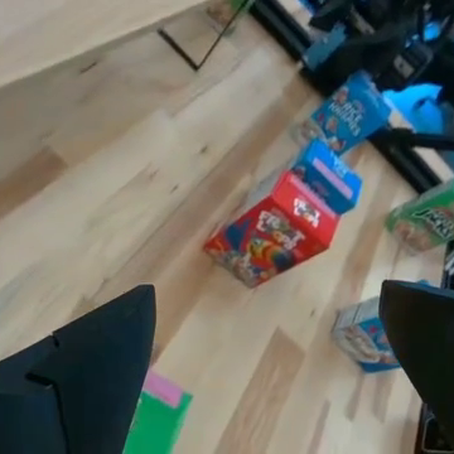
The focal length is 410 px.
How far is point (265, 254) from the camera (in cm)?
40.1
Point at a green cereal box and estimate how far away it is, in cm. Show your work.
Location: (434, 220)
Endpoints: (423, 193), (448, 241)
Span in the image = sqrt((448 - 423)^2 + (241 - 193)^2) = 54 px
Physical span: about 8.4 cm
Distance from the camera = focal length * physical span / span in the image = 410 * 8.4 / 54 = 63.8 cm
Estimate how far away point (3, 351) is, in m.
0.297
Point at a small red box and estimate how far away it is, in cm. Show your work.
Location: (280, 232)
Endpoints: (244, 207), (302, 261)
Span in the image = sqrt((302 - 244)^2 + (261 - 207)^2) = 79 px
Physical span: about 7.6 cm
Distance from the camera = focal length * physical span / span in the image = 410 * 7.6 / 79 = 39.4 cm
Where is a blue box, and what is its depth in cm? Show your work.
Location: (322, 170)
Endpoints: (302, 151), (355, 203)
Span in the image = sqrt((355 - 302)^2 + (203 - 151)^2) = 74 px
Physical span: about 7.6 cm
Distance from the camera = focal length * physical span / span in the image = 410 * 7.6 / 74 = 42.1 cm
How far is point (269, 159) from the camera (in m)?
0.570
